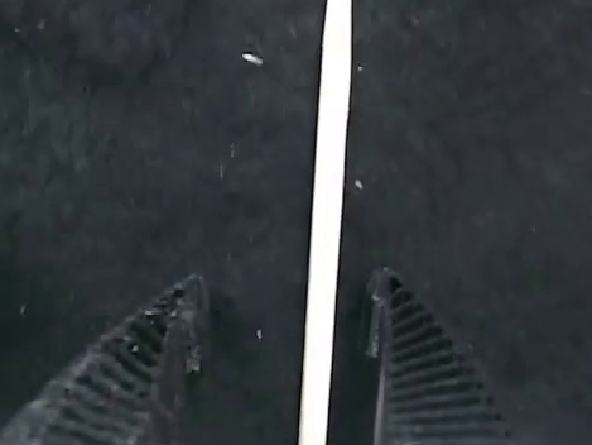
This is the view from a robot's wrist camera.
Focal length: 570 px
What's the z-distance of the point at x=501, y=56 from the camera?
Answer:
13.2cm or so.
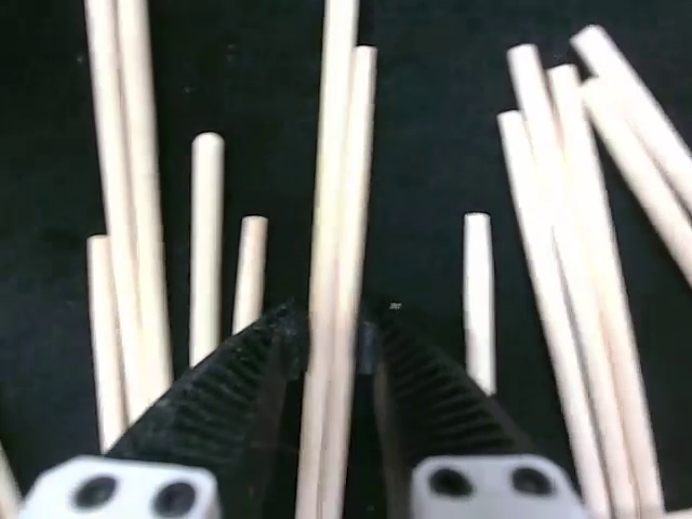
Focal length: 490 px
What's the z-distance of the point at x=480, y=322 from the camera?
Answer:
12.5cm or so.
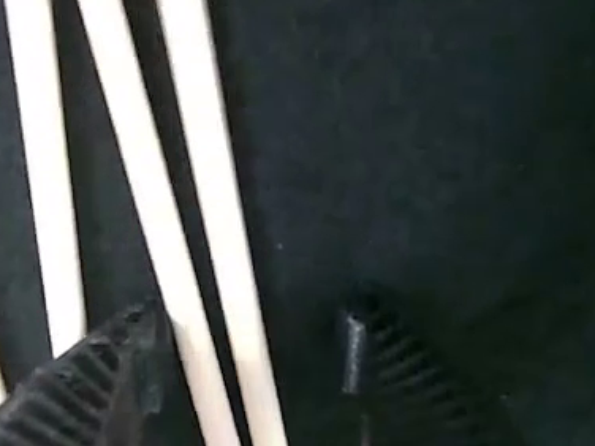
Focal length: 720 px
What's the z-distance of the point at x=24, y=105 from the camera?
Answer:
10.1cm or so.
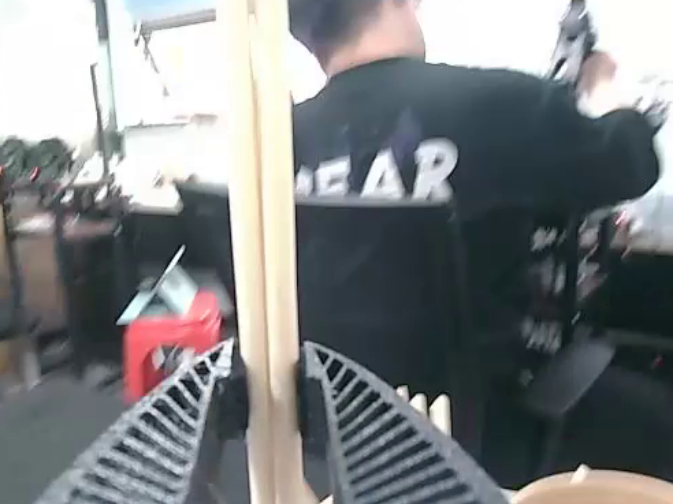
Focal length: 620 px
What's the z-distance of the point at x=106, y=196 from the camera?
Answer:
221.3cm or so.
